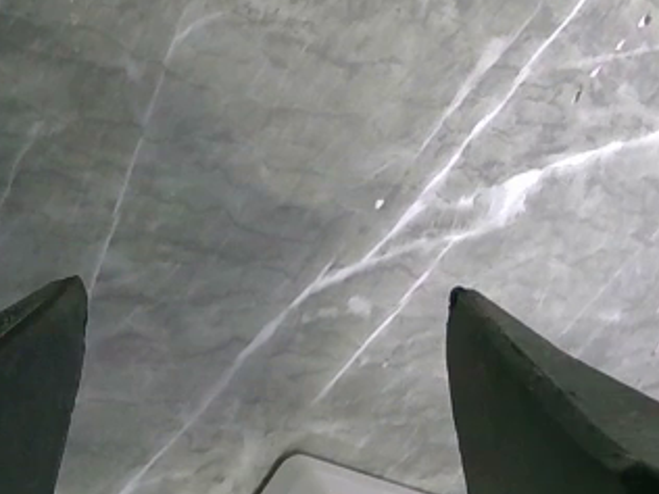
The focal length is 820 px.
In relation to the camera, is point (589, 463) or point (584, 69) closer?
point (589, 463)

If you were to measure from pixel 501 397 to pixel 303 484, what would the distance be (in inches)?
4.58

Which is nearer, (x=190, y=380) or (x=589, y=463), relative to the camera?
(x=589, y=463)

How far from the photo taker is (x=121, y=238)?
173 millimetres

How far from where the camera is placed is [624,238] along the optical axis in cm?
26.7

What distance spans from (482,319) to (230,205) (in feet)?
0.237

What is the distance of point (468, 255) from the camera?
0.232 m

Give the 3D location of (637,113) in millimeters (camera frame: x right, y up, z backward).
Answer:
(91, 40, -244)

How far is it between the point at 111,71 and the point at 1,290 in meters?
0.050

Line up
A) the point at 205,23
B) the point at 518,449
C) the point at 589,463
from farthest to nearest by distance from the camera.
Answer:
the point at 205,23 → the point at 518,449 → the point at 589,463

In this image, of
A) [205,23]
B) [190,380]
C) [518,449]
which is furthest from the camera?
[190,380]

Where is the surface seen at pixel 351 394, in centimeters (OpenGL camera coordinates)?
(0.6, -4.1, -23.1)

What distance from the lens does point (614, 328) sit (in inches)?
11.27

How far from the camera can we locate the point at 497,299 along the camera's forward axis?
0.246m

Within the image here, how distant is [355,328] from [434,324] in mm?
28

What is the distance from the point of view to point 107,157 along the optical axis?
0.163m

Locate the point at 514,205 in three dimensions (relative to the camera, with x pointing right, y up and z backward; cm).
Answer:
(5.2, 1.2, -23.3)

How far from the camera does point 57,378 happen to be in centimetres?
13.1

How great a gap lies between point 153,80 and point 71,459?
0.092 meters

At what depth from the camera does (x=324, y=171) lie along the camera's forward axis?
0.193 meters

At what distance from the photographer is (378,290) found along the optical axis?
219mm

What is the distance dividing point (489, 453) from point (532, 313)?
14.3cm

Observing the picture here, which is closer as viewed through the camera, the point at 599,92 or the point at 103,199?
the point at 103,199
